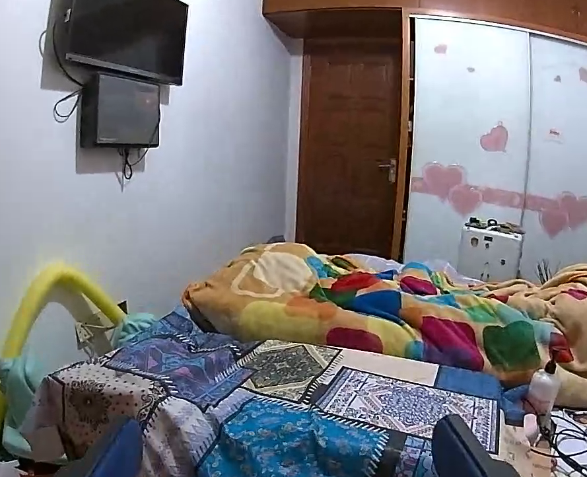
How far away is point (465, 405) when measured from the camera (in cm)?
65.3

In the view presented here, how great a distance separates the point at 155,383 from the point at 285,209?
293.6 centimetres

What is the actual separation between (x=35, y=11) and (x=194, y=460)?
4.785 ft

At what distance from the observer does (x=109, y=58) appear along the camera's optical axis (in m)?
1.322

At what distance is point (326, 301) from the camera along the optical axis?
1.065 m

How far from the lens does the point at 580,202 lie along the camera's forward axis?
2.200 metres

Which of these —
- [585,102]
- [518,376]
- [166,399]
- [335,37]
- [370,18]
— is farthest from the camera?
[335,37]

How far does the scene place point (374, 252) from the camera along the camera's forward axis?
3.274m

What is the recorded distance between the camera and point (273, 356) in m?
0.858

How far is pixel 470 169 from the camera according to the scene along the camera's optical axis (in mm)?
2419

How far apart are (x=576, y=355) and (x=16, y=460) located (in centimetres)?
159.7

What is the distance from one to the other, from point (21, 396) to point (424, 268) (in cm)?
145.0

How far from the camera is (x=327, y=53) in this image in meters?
3.222

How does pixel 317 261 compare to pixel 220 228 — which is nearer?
pixel 317 261

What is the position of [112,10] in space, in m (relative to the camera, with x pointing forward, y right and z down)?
(1.281, -0.675, -0.915)

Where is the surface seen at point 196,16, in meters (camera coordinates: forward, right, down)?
(1.953, -0.513, -1.247)

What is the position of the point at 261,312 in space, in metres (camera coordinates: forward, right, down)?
(1.023, -0.083, 0.187)

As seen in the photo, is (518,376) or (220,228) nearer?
(518,376)

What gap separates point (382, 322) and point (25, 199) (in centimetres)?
118.3

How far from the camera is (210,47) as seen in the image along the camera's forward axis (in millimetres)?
2144

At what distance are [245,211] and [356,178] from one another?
39.71 inches

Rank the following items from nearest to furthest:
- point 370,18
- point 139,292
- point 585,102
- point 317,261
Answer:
point 317,261 → point 139,292 → point 585,102 → point 370,18

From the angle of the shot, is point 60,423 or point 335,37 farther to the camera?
point 335,37
